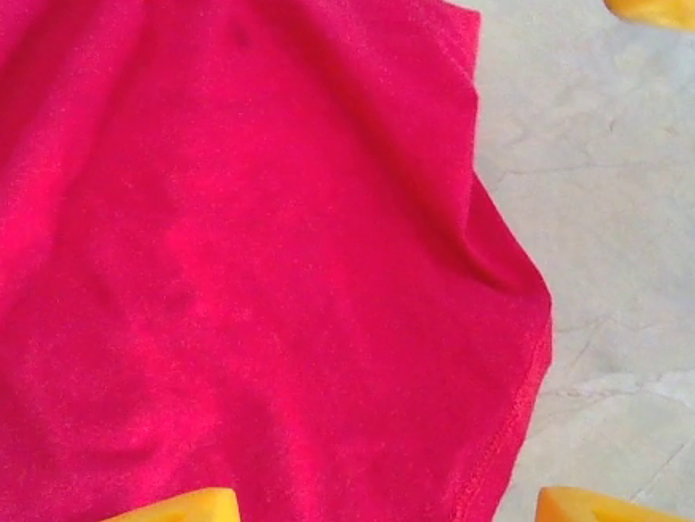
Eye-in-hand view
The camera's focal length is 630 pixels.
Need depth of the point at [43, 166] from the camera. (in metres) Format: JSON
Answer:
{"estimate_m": 0.210}
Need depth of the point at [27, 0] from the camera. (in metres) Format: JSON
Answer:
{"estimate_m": 0.229}
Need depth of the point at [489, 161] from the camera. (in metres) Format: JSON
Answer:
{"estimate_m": 0.303}
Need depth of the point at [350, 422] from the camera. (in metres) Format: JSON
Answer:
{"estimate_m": 0.221}
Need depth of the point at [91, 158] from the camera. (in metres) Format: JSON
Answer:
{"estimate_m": 0.220}
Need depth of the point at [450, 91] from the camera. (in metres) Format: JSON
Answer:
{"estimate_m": 0.263}
